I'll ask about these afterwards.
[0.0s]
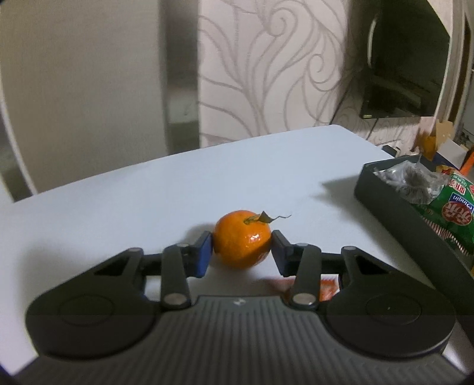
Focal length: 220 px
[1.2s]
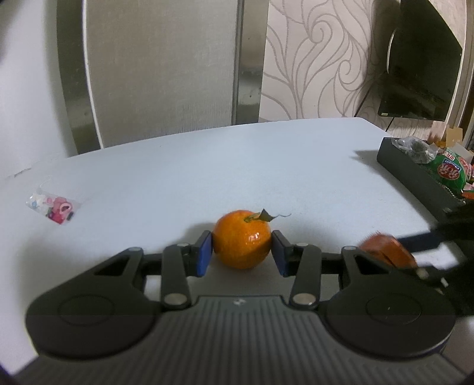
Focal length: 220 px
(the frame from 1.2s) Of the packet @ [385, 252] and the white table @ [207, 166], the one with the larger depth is the white table.
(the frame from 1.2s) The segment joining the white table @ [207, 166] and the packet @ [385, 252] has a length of 21.7 cm.
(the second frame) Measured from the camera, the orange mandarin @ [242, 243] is 13.3 cm away.
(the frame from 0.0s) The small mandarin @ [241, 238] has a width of 3.6 cm.
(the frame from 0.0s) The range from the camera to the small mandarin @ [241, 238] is 12.7 cm.
